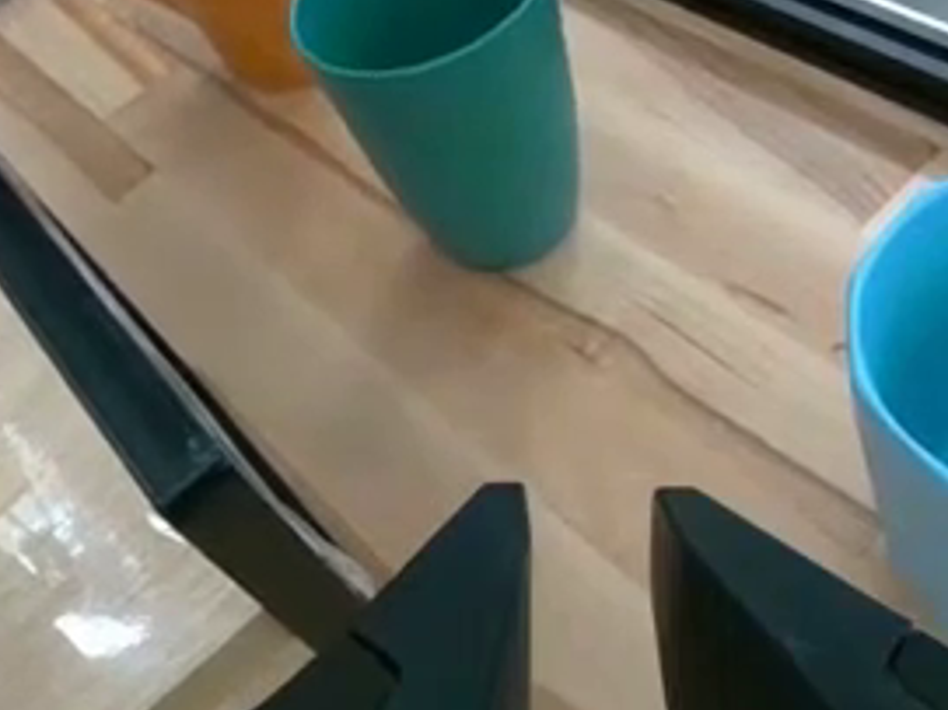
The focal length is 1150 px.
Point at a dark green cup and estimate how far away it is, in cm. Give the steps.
Location: (425, 15)
Endpoints: (338, 106), (570, 68)
Apparent size = √((570 − 338)² + (106 − 68)²) = 235 px
Physical size ≈ 6.8 cm
Distance = focal length × physical size / apparent size = 1150 × 6.8 / 235 = 33.3 cm
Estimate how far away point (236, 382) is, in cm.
39.2
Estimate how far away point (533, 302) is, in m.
0.38
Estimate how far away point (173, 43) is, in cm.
52.1
